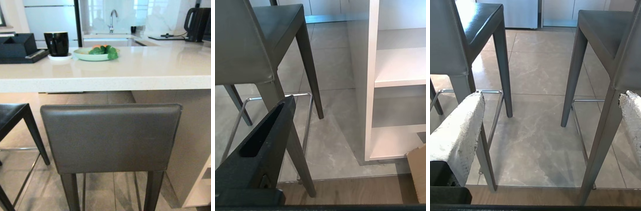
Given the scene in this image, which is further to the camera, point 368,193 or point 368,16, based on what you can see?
point 368,193

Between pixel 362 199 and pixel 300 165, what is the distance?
289 mm

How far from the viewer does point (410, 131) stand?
2.349 ft

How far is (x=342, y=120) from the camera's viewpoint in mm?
980

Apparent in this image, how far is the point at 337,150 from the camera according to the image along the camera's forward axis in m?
0.85

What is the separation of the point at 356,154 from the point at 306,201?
273 millimetres

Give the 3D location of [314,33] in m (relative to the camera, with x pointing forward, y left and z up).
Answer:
(1.870, 0.054, 0.701)

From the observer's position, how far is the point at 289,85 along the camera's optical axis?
128.1 centimetres

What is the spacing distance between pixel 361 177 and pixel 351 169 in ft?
0.17

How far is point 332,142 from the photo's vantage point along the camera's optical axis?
88.8 cm

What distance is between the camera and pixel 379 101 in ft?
2.90

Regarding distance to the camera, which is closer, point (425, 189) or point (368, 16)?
point (368, 16)

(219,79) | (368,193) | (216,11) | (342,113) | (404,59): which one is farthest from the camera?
(342,113)

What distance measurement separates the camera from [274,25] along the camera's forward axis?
0.51 meters

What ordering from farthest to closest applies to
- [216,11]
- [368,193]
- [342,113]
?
[342,113] > [368,193] > [216,11]

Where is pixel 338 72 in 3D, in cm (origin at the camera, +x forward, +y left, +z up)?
(131.6, -13.0, 22.8)

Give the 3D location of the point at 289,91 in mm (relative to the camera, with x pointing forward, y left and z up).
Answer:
(1242, 194, 91)

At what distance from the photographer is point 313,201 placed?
707 mm

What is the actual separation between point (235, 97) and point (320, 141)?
0.45 metres

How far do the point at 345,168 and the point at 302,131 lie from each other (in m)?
0.30

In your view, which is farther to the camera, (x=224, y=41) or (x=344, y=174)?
(x=344, y=174)

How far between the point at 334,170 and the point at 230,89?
0.58 metres

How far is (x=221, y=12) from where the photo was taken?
308mm
